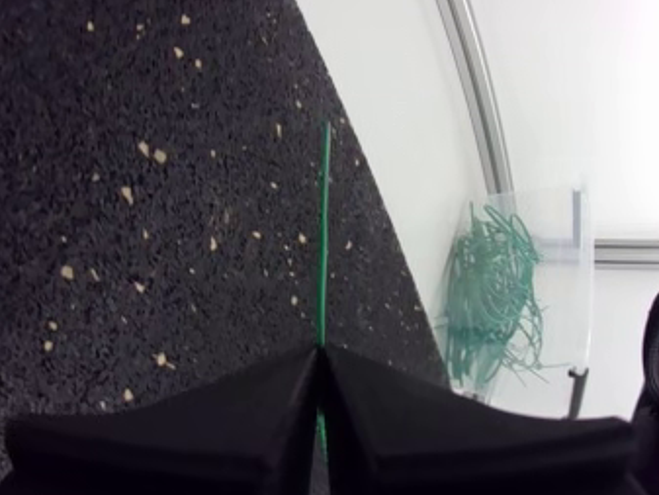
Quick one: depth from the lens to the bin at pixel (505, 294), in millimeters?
449 millimetres
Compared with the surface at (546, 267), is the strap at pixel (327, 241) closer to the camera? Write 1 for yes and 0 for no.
1
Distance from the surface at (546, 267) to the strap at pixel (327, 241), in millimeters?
290 millimetres
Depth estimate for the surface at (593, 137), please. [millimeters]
600 millimetres
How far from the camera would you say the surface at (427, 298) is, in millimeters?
471 millimetres
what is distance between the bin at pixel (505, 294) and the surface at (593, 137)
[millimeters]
354 millimetres
